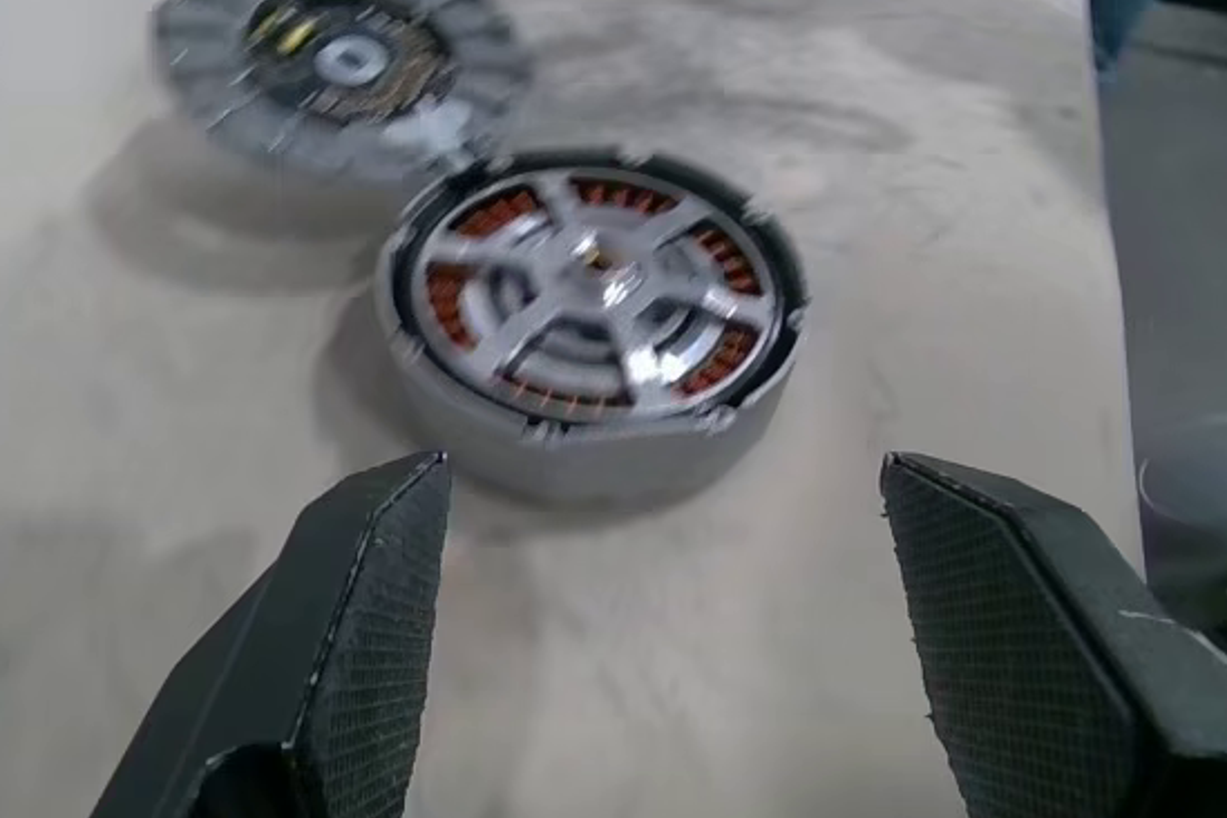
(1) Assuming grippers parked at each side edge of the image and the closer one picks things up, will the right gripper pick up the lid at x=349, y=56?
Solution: No.
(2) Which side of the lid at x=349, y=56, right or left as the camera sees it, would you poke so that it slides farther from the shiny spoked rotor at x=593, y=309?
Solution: Right.
